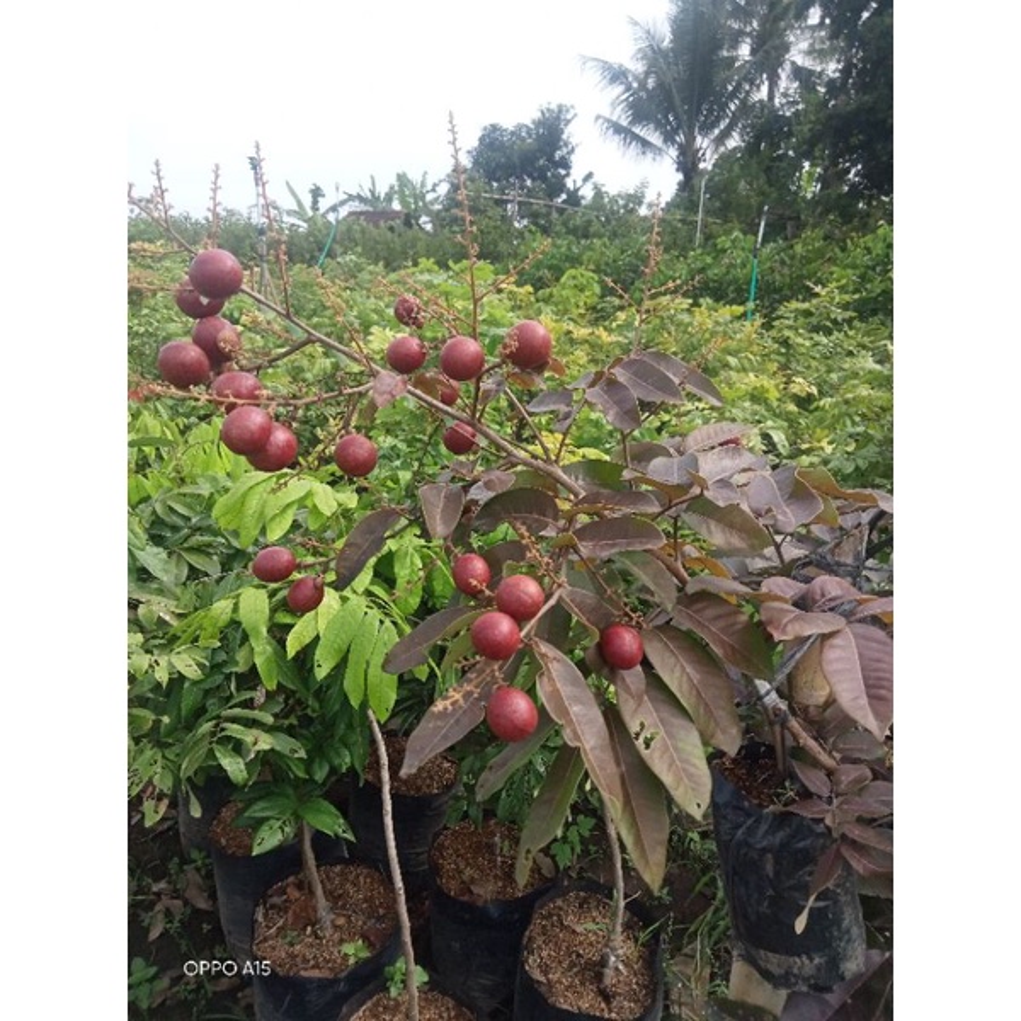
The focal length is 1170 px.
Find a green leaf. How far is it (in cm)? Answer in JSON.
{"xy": [548, 809], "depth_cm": 81.7}
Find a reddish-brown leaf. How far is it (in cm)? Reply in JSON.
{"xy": [640, 807], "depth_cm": 77.8}
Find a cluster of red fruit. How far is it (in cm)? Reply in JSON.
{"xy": [220, 354], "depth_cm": 75.3}
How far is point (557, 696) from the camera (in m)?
0.72
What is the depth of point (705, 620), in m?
0.81
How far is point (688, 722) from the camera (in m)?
0.78
